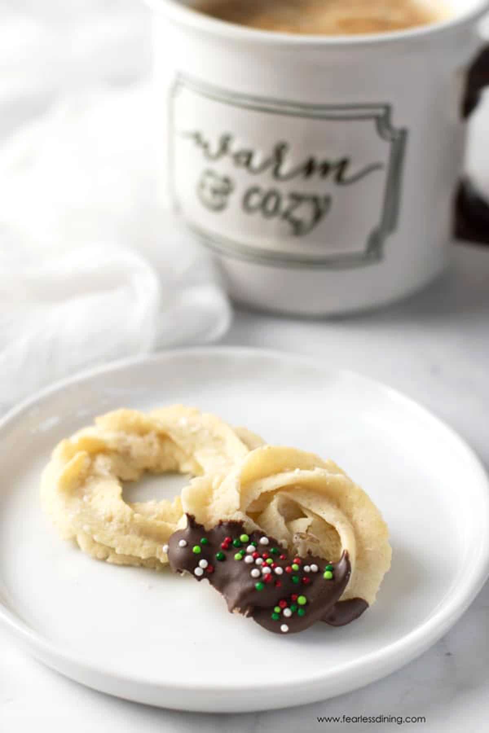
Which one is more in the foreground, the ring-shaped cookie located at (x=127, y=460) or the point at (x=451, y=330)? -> The ring-shaped cookie located at (x=127, y=460)
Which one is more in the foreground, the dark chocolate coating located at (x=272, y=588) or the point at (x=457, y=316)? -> The dark chocolate coating located at (x=272, y=588)
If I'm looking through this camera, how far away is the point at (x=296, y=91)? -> 48.3 centimetres
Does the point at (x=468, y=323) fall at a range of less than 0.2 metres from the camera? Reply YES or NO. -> NO
